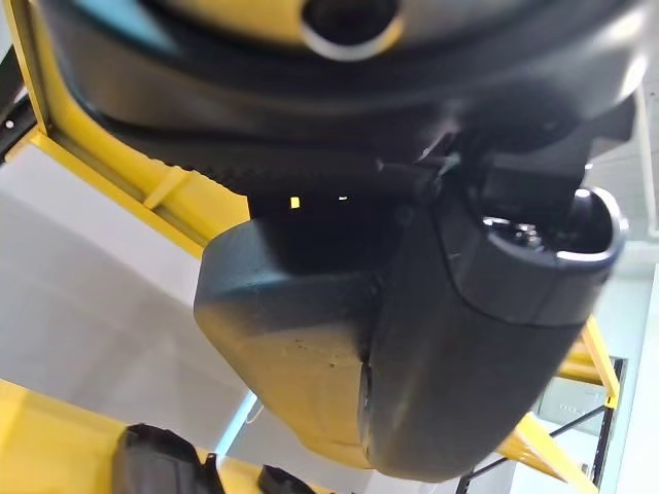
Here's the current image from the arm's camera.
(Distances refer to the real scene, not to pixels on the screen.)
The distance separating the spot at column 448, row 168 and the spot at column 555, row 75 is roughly 2 cm.
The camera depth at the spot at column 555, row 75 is 5 cm.
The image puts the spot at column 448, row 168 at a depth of 7 cm.
